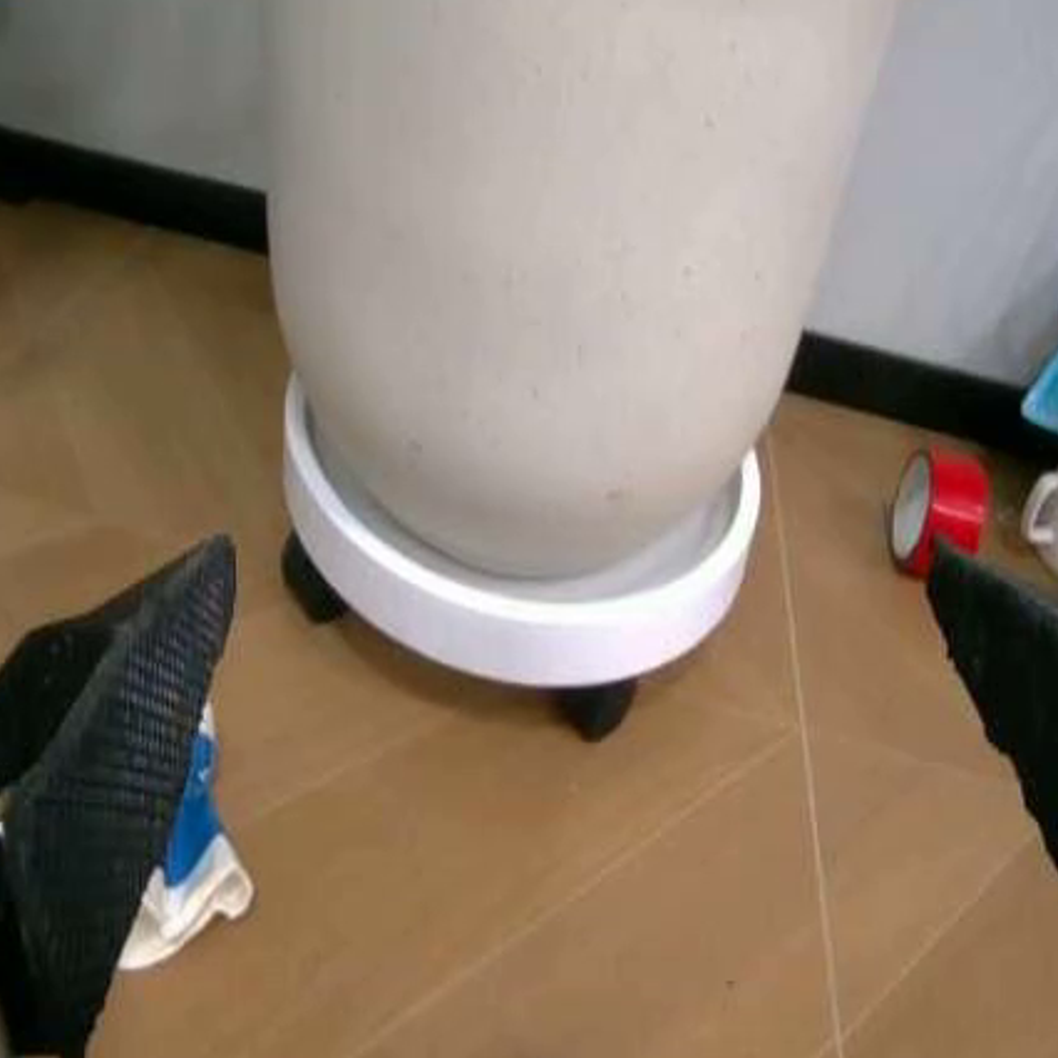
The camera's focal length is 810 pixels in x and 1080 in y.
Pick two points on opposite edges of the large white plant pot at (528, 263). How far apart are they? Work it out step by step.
Actual size ≈ 34.6 cm
Edge pixels: (271, 263), (820, 263)
Size in pixels = 820 - 271 = 549 px
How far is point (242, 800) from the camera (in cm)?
54.6
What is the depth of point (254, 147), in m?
1.012
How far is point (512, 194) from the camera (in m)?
0.404
